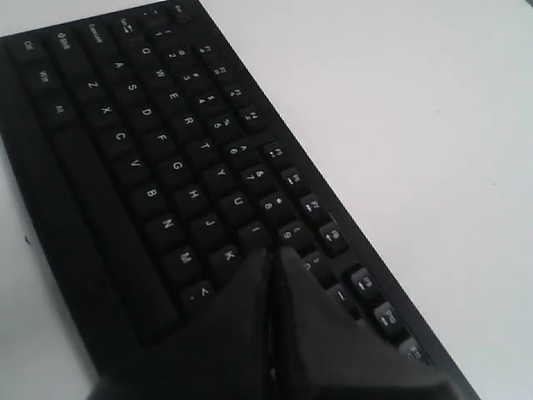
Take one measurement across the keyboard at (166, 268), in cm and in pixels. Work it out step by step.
Real size ≈ 14.7 cm
Opposite edges: (79, 331), (313, 166)
Size in the image = √((313 − 79)² + (331 − 166)²) = 286 px
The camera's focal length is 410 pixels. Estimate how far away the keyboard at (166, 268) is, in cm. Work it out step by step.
Depth = focal length × real size / size in the image = 410 × 14.7 / 286 = 21.1 cm
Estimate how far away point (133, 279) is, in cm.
18.9
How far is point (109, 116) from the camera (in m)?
0.228
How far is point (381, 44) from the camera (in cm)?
34.9
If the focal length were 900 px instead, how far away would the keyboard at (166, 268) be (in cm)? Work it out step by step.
Depth = focal length × real size / size in the image = 900 × 14.7 / 286 = 46.3 cm
